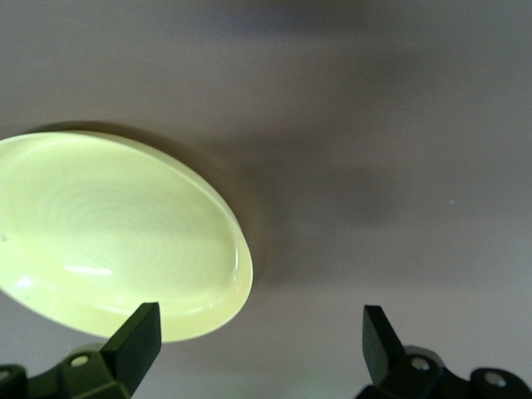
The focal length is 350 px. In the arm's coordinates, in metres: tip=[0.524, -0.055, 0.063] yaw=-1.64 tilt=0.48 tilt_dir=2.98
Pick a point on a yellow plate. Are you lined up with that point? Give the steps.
Yellow plate: pixel (111, 227)
Going straight down, the gripper lands at: (274, 219)
Error right in the picture ≈ -0.108 m
Error up in the picture ≈ -0.007 m
Picture right, in the arm's axes = (cos(yaw), sin(yaw)) = (cos(-1.64), sin(-1.64)) = (-0.069, -0.998)
Picture up, in the arm's axes = (-sin(yaw), cos(yaw)) = (0.998, -0.069)
Move = error right · picture right + error up · picture up = -0.108 · (-0.069, -0.998) + (-0.007) · (0.998, -0.069) = (0.000, 0.108) m
New position = tip + move = (0.524, -0.055) + (0.000, 0.108) = (0.524, 0.053) m
Distance to move = √(0.000² + 0.108²) = 0.108 m
Lined up (within 0.02 m)? 0.108 ≥ 0.02, so no
